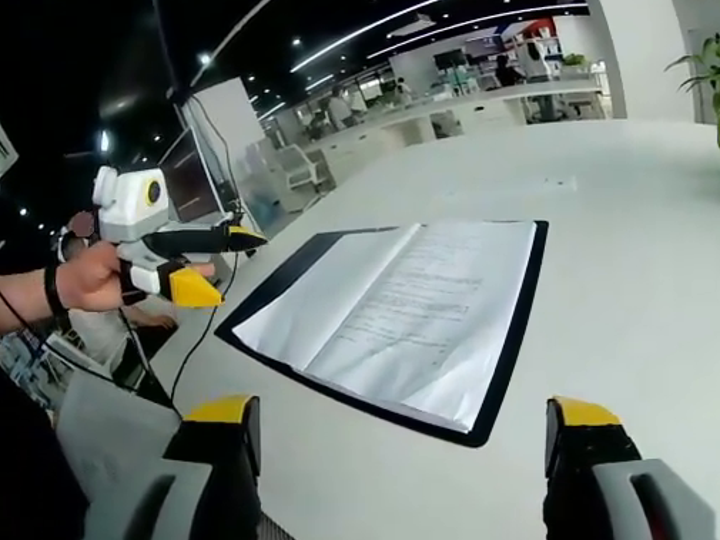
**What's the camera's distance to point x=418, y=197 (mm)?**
623

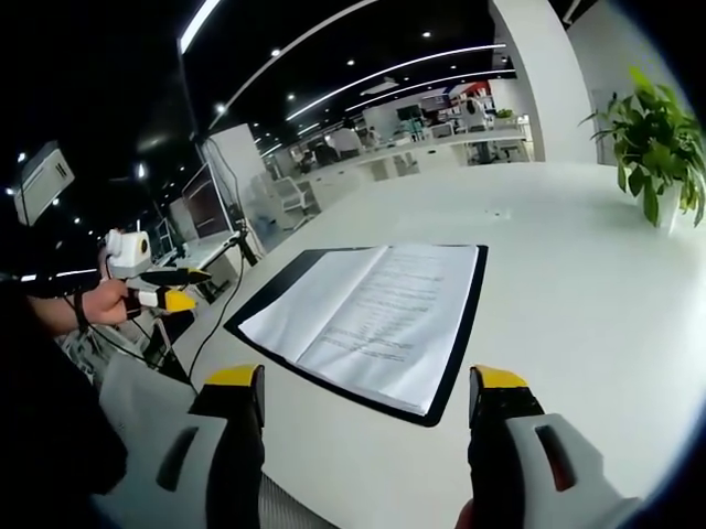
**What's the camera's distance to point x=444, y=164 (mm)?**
2134

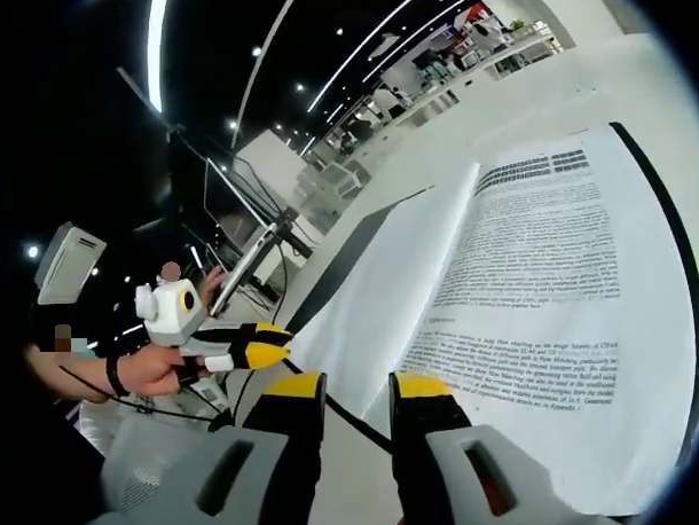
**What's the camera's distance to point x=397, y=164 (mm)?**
667

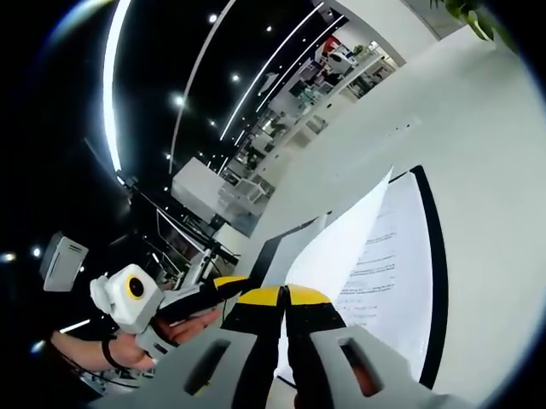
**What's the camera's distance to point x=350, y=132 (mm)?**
574

